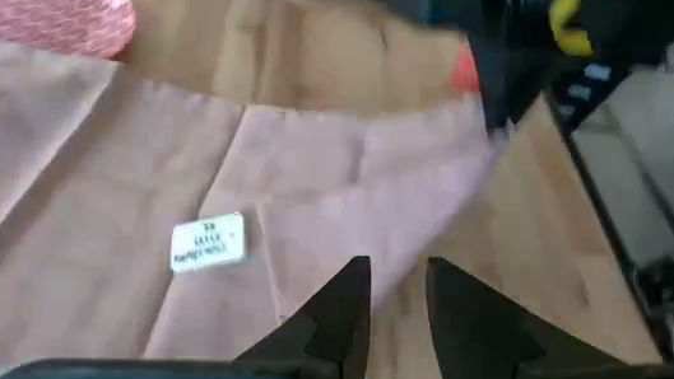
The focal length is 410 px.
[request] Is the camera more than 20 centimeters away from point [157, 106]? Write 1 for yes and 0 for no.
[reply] 1
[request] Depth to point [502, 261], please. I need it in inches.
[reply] 14 inches
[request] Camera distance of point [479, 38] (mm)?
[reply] 228 millimeters
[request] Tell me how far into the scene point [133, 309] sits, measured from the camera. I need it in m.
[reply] 0.25 meters
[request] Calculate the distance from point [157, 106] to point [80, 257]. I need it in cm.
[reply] 14 centimeters
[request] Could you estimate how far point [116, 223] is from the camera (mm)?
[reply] 284 millimeters
